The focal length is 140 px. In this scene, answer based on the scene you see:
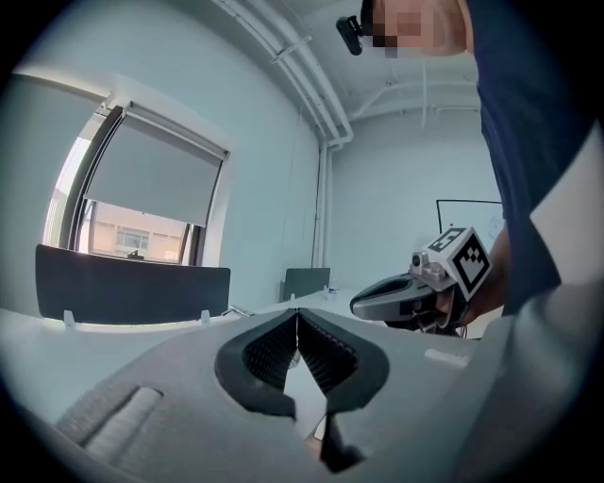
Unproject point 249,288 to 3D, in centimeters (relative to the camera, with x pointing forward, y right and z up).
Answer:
(83.0, -32.2, -29.8)

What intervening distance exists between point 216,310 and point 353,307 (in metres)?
0.66

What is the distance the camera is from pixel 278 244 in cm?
108.6

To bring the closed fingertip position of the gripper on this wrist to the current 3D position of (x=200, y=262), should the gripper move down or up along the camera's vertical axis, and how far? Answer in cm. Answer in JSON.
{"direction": "down", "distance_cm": 8.8}

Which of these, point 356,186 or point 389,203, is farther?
point 356,186

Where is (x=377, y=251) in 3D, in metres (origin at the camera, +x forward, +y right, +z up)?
(1.471, 0.838, -0.124)

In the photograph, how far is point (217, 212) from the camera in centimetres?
75.9

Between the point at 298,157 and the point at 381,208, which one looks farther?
the point at 381,208

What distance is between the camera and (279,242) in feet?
3.58

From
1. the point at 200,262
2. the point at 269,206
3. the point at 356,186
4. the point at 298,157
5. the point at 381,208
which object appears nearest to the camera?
the point at 200,262

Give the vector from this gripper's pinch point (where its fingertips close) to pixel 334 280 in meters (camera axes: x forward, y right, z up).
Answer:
(1.514, 0.382, -0.425)

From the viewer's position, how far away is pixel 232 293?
72.5cm

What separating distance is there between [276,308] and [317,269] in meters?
0.61

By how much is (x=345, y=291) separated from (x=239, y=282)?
43.10 inches

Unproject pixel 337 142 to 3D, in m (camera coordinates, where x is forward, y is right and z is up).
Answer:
(1.711, 0.494, 1.346)

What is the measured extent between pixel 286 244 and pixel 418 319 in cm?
106.5

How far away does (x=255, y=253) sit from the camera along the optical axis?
88.4 centimetres

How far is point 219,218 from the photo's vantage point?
2.407 ft

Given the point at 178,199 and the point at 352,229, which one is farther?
the point at 352,229

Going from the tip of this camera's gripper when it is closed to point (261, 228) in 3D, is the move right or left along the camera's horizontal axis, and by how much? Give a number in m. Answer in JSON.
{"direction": "left", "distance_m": 0.276}

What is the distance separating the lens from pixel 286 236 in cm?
116.4

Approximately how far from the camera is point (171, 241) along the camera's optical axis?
0.81 metres

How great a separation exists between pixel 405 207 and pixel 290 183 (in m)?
1.30

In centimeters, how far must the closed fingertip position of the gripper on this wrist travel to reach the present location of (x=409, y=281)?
15.7

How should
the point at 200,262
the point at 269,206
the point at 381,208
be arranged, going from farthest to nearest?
1. the point at 381,208
2. the point at 269,206
3. the point at 200,262

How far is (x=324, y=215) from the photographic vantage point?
1632mm

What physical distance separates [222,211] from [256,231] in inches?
9.75
